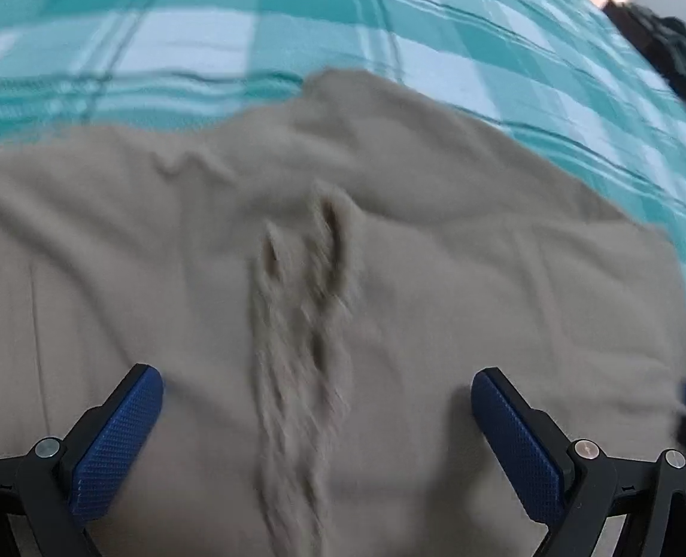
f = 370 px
(1) The spot at [425, 152] and the spot at [270, 478]: which one is nearer to the camera?
Solution: The spot at [270, 478].
(2) Please estimate how far the spot at [425, 152] lies from the spot at [530, 204].
Solution: 6.6 cm.
(3) Which is at less depth: the spot at [251, 349] or the spot at [195, 543]?
Solution: The spot at [195, 543].
(4) What distance separates the spot at [457, 307] from the camera?
Solution: 14.2 cm.
(5) How much distance separates the camera from the spot at [530, 204]?
Solution: 17.5 cm.
(6) I need to know if the spot at [266, 335] is closer than 7 cm to the camera. (Y/N)
Solution: N.
(7) How far off is the spot at [270, 478] from the spot at [251, 349]?
Solution: 4.2 cm.
